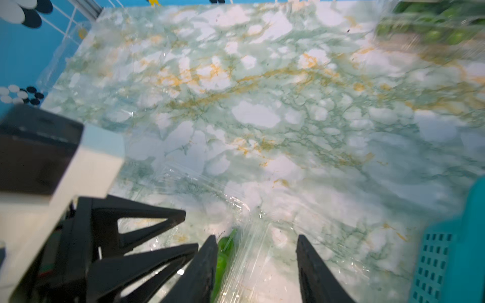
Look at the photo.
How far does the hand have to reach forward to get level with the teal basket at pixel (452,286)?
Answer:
0.7 centimetres
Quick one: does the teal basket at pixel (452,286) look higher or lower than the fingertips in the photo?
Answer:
lower
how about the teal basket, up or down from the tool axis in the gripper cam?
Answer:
down
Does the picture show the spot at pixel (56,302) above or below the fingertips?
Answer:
below
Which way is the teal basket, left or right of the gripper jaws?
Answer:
right
